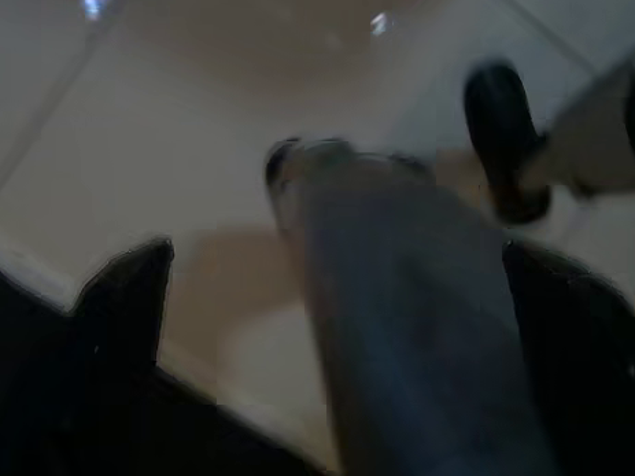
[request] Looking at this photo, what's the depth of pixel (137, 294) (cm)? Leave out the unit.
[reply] 9.4
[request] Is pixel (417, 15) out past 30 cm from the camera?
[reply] Yes
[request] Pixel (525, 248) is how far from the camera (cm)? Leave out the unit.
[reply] 10.4
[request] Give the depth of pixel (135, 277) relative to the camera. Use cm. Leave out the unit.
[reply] 9.5
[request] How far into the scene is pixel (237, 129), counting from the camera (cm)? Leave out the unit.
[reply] 62.1
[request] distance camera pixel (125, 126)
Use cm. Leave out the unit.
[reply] 61.7
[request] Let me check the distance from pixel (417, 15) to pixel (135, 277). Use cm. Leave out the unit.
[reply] 59.4
